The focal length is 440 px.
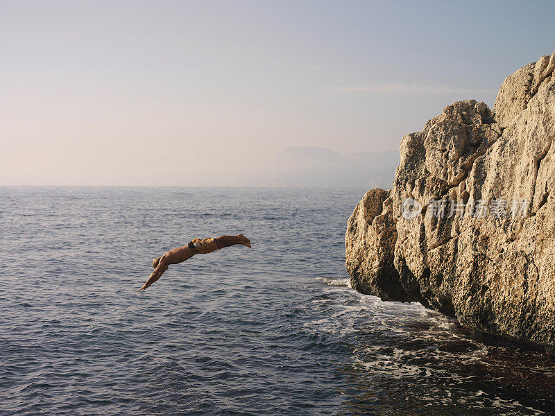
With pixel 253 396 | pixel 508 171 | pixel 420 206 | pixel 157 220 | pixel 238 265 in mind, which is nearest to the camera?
pixel 253 396

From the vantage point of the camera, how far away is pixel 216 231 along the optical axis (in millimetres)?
57781

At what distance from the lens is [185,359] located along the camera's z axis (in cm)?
1683

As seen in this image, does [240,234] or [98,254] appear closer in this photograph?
[240,234]

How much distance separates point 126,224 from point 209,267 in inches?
1366

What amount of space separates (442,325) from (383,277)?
357 centimetres

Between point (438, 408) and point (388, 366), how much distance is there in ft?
10.2

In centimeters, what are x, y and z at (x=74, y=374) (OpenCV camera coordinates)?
(-707, 581, 1548)

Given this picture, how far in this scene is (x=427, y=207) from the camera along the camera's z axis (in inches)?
766

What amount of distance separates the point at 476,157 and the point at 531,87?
10.9ft

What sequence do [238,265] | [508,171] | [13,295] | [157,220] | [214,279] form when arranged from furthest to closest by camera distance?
1. [157,220]
2. [238,265]
3. [214,279]
4. [13,295]
5. [508,171]

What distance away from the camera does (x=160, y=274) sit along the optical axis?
16344mm

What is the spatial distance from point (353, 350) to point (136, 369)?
8.26 metres

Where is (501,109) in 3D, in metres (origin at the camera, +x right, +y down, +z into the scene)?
(9.60, -4.24, 19.06)

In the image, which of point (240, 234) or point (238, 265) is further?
point (238, 265)

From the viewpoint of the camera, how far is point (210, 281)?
3027 centimetres

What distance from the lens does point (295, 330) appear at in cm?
2011

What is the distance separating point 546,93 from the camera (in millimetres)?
15805

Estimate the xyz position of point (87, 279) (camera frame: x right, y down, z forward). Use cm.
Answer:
(-1304, 487, 3042)

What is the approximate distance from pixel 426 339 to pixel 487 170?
23.9ft

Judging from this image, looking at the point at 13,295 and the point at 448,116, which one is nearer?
the point at 448,116

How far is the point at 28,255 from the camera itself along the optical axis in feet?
128

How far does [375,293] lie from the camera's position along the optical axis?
75.7 feet
